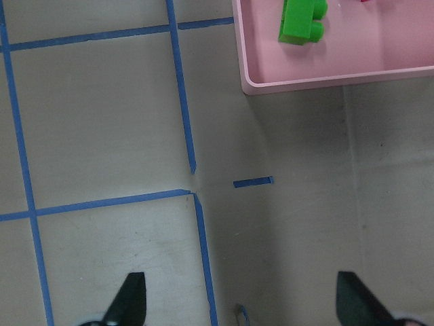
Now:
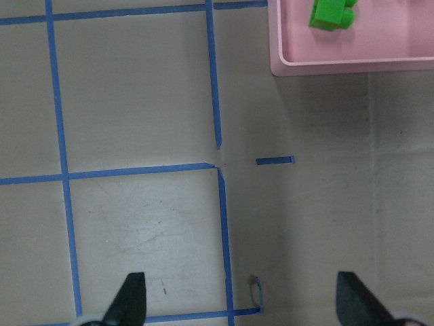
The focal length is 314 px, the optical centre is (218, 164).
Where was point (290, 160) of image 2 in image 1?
[269, 181]
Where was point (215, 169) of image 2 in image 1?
[191, 195]
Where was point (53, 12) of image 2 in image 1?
[9, 42]
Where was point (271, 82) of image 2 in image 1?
[244, 101]
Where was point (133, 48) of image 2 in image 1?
[96, 74]
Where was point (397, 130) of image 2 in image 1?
[377, 143]
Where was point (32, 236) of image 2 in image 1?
[1, 279]
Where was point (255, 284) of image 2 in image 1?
[241, 313]
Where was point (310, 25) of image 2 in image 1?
[280, 40]
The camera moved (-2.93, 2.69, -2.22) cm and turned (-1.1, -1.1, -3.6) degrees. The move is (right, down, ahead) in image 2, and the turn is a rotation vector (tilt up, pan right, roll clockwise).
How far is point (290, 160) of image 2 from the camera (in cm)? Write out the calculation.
Same point in image 1: (269, 181)
Lens distortion: small
Without the rotation = (269, 181) rotated by (1.1, 1.1, 3.6) degrees = (274, 178)
Disparity in y = 178 − 160 = 18 px
Pixels from centre = 178 − 164 = 14 px
Depth = (focal length × move down − pixels from centre × move ahead) ÷ disparity = (314 × 2.69 − 14 × (-2.22)) ÷ 18 = (844.66 − (-31.08)) ÷ 18 = 875.74 ÷ 18 = 48.7 cm
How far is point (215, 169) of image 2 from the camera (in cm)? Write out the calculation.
Same point in image 1: (191, 195)
Lens distortion: small
Without the rotation = (191, 195) rotated by (1.1, 1.1, 3.6) degrees = (195, 187)
Disparity in x = 195 − 215 = -20 px
Pixels from centre = 195 − 218 = -23 px
Depth = (focal length × move right − pixels from centre × move ahead) ÷ disparity = (314 × (-2.93) − (-23) × (-2.22)) ÷ (-20) = (-920.02 − 51.06) ÷ (-20) = -971.08 ÷ (-20) = 48.6 cm
